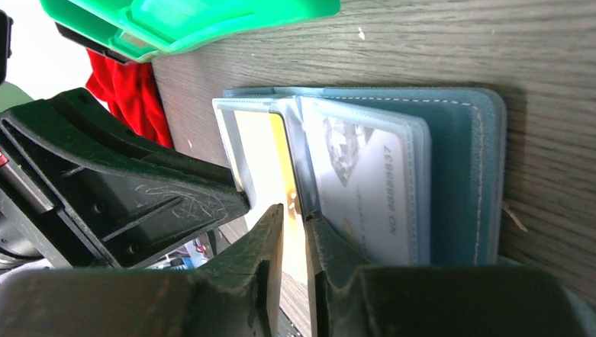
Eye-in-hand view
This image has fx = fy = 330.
**Question:** Camera distance of the spot at 201,229 in cm? Leave out the unit.
**Answer:** 18.3

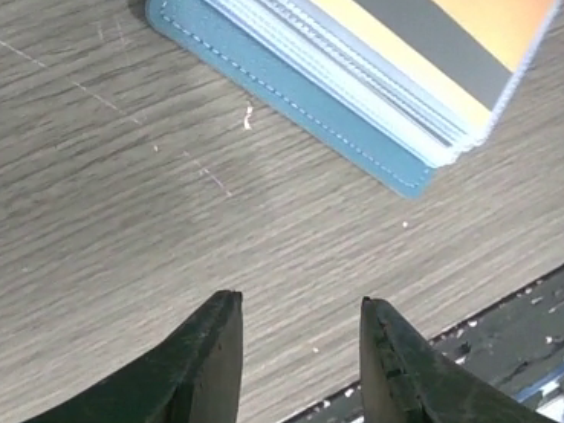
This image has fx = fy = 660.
**Question:** Camera distance of the spot at 471,209 in cm? Leave out the unit.
**Answer:** 23.2

